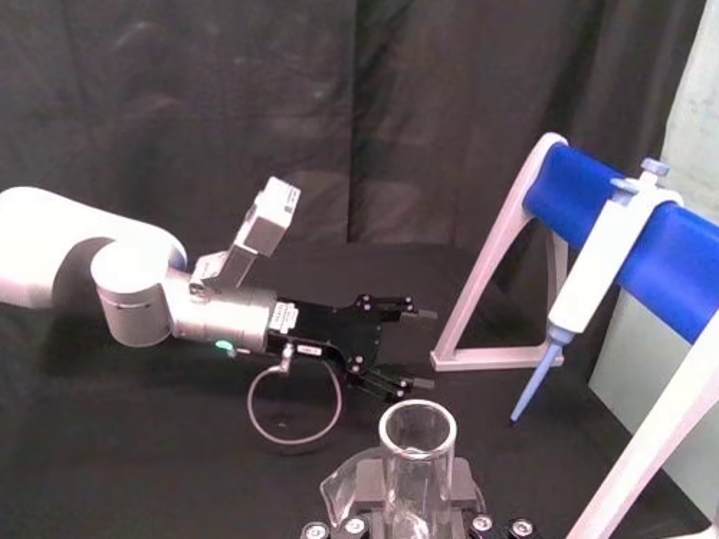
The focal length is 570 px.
(1) What's the range from the camera to the spot at x=20, y=58?
a. 30 in
b. 46 in
c. 19 in
d. 12 in
Solution: a. 30 in
(2) How far is the spot at x=239, y=431 from where the picture was taken?
a. 38 in
b. 12 in
c. 21 in
d. 7 in
Solution: c. 21 in
(3) Guess how far the spot at x=552, y=247 is from the lens.
a. 7 in
b. 4 in
c. 24 in
d. 13 in
Solution: c. 24 in
(4) Along the camera's depth axis, how much farther is the spot at x=705, y=108 than the spot at x=667, y=275?
a. 8 in
b. 18 in
c. 12 in
d. 5 in
Solution: b. 18 in
(5) depth from camera for the spot at x=115, y=115
a. 7 in
b. 65 in
c. 31 in
d. 15 in
Solution: c. 31 in
(6) Between the spot at x=667, y=275 and the spot at x=705, y=108, how far is it?
a. 23 in
b. 11 in
c. 48 in
d. 5 in
Solution: a. 23 in
(7) How far does the camera sit from the spot at x=354, y=111?
a. 34 in
b. 57 in
Solution: a. 34 in
